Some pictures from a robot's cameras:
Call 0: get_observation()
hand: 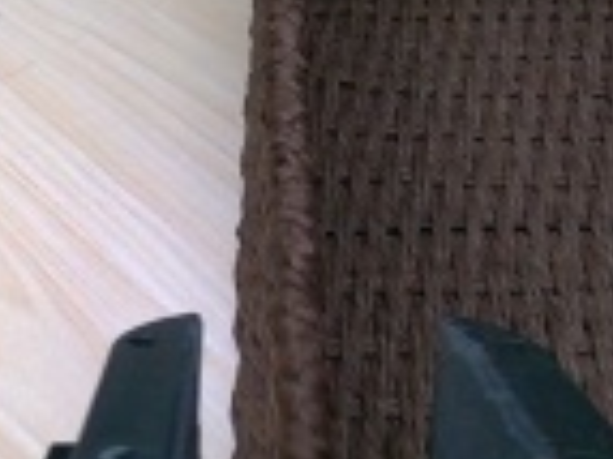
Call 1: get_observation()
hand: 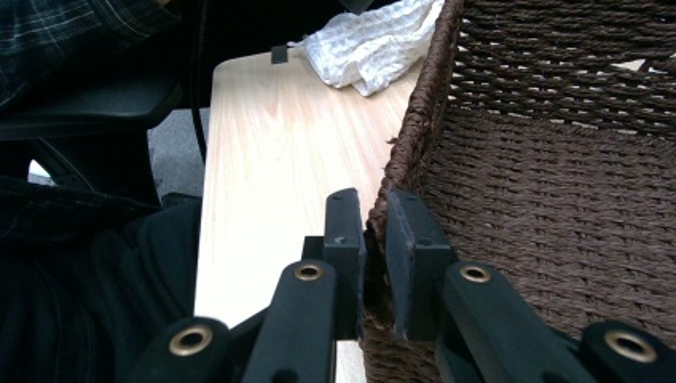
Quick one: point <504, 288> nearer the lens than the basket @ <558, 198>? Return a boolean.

true

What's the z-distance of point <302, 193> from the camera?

~27.9 cm

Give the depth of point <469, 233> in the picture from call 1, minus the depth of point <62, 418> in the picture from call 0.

-3.8 cm

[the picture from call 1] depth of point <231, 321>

~21.3 cm

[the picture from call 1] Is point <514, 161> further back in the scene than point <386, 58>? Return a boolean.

false

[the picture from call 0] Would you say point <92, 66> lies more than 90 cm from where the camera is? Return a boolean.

false

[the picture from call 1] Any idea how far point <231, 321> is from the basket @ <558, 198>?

~23.4 cm

